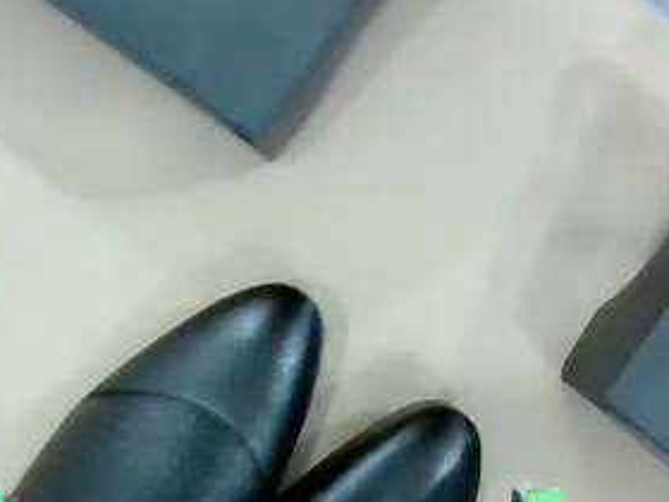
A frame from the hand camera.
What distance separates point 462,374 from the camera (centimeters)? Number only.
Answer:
39.0
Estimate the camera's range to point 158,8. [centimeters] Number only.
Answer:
33.7
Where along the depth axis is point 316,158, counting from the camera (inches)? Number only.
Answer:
15.8
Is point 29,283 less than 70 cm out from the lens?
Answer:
yes
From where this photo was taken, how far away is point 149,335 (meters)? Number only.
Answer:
0.377
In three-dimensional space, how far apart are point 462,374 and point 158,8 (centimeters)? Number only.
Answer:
20.8
